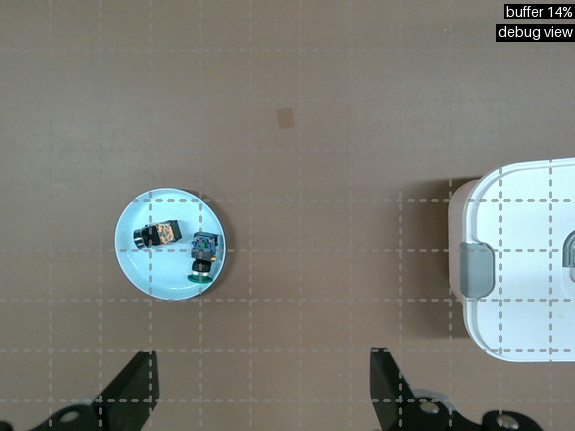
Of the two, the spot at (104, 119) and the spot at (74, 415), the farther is the spot at (104, 119).
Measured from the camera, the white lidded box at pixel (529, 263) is 40.4 centimeters away.
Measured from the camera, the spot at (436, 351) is 58.2 centimeters away.
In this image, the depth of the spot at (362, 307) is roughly 58.4 centimeters.
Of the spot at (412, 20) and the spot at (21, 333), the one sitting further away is the spot at (21, 333).
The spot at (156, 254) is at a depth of 60.0 centimeters.
